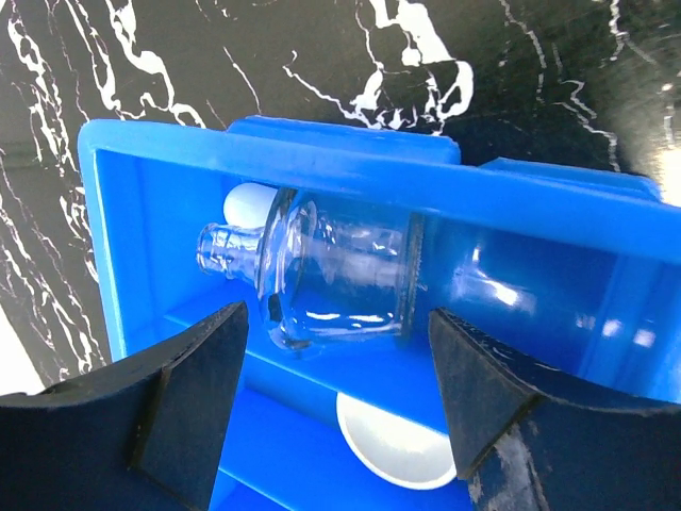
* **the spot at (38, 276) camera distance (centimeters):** 39
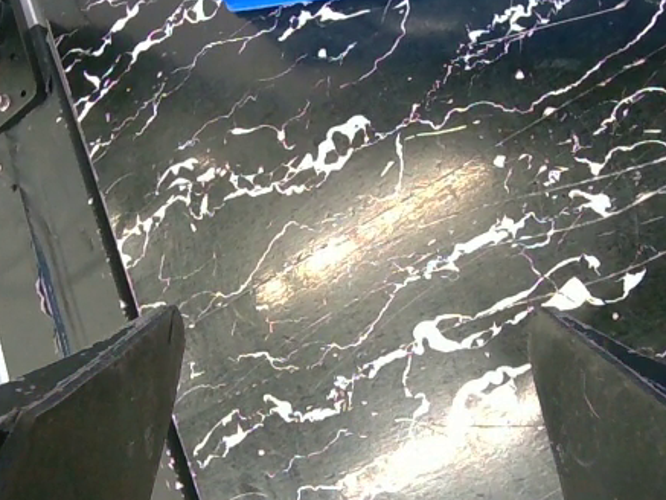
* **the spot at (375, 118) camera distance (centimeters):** 35
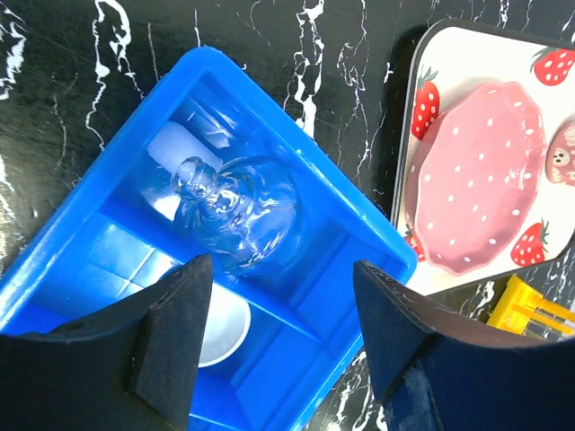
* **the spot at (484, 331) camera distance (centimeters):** 7
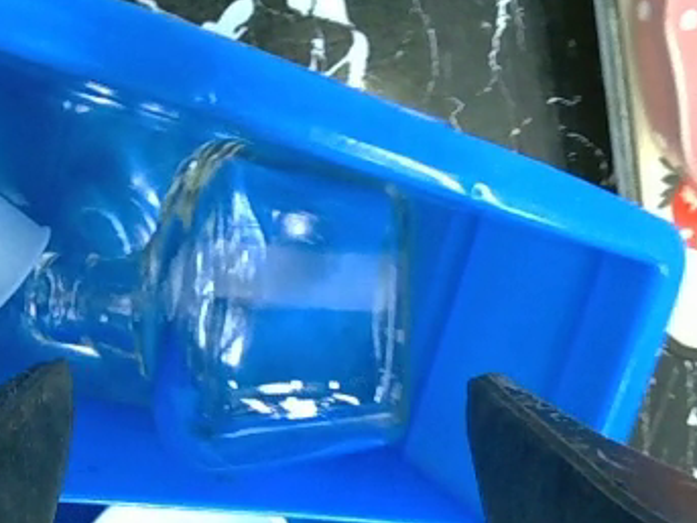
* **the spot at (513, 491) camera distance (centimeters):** 12
